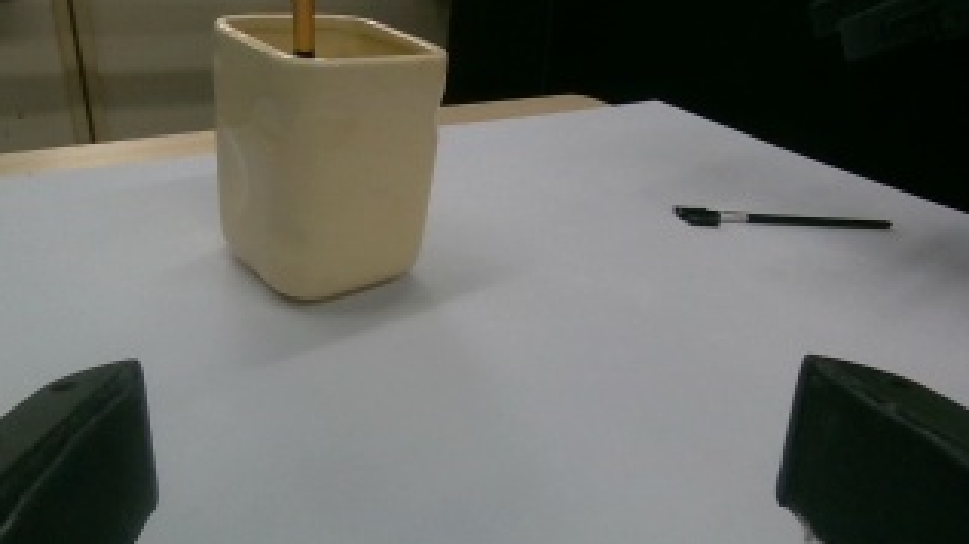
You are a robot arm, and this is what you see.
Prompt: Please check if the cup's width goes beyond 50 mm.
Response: yes

